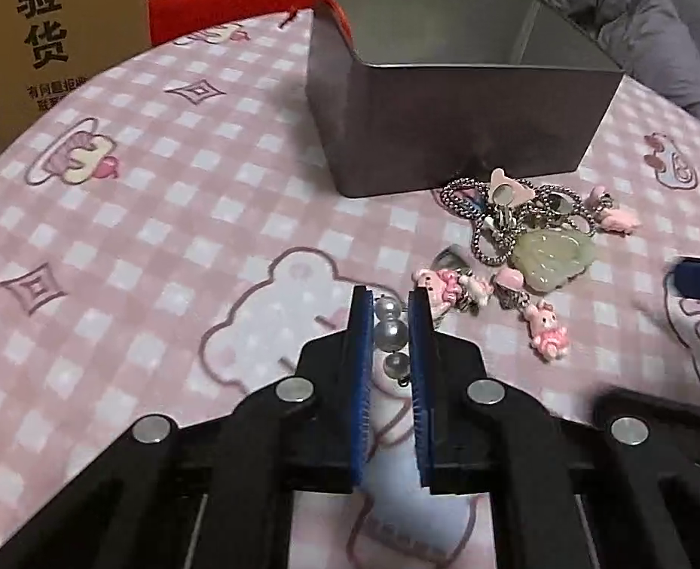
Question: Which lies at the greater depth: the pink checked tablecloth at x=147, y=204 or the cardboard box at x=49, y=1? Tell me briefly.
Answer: It would be the cardboard box.

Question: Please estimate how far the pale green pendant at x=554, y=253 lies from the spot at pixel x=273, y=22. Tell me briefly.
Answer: 24.9 cm

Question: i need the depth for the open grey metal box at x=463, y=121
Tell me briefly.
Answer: Roughly 18.4 cm from the viewpoint.

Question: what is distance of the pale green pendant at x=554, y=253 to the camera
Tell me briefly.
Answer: It's 19.1 cm away.

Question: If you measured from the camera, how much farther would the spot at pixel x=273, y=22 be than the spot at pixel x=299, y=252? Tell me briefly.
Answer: It's 10.7 cm deeper.

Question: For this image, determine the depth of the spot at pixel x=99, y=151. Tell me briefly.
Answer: Roughly 20.4 cm.

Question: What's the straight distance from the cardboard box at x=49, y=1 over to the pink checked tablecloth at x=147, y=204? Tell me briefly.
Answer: My estimate is 86.8 cm.

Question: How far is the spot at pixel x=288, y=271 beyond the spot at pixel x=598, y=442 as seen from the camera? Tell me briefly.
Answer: Around 10.9 cm, I think.

